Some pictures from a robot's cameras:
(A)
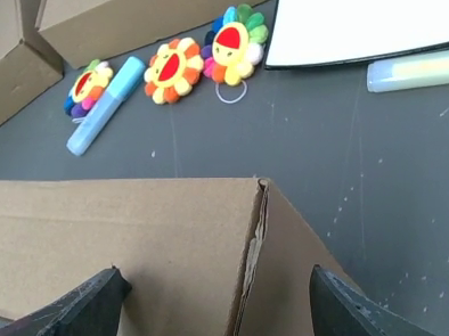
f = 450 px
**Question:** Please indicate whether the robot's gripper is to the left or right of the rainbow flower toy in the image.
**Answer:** right

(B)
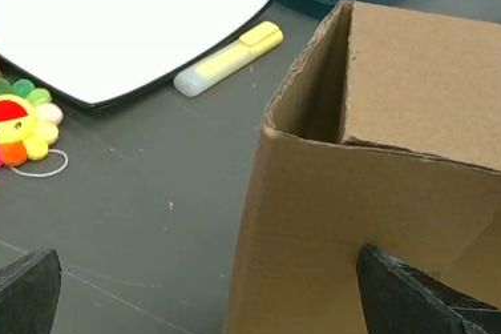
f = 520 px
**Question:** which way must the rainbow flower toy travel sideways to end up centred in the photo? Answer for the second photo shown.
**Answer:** right

